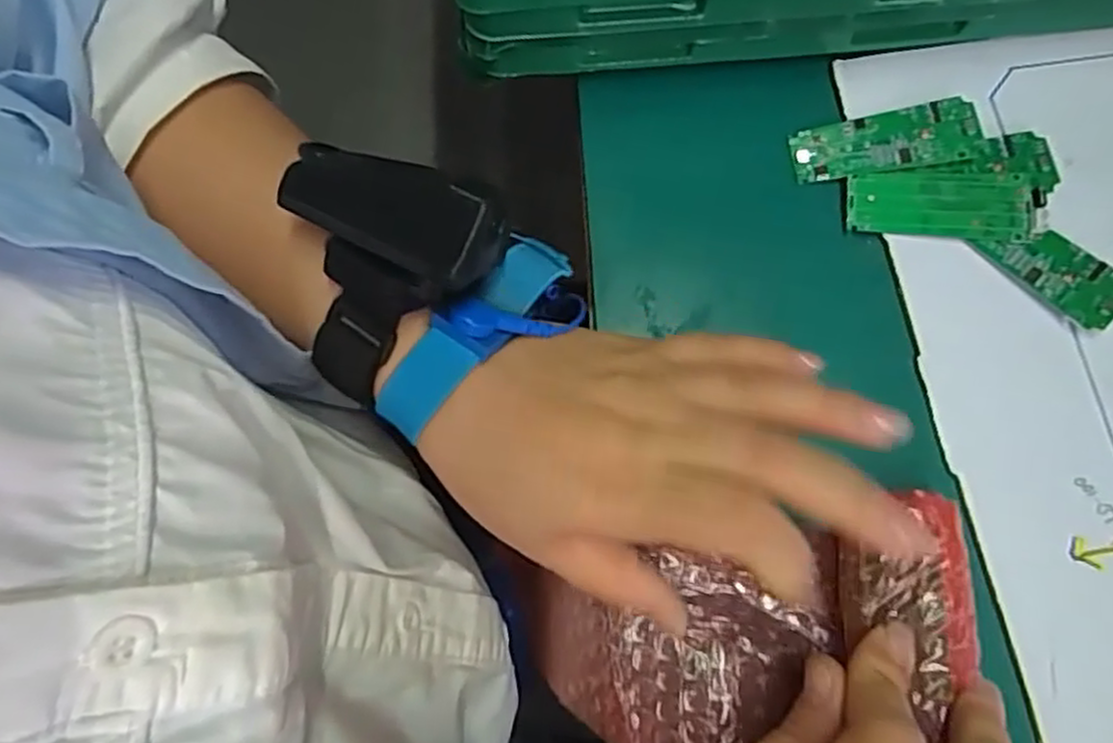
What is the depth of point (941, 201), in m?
0.29
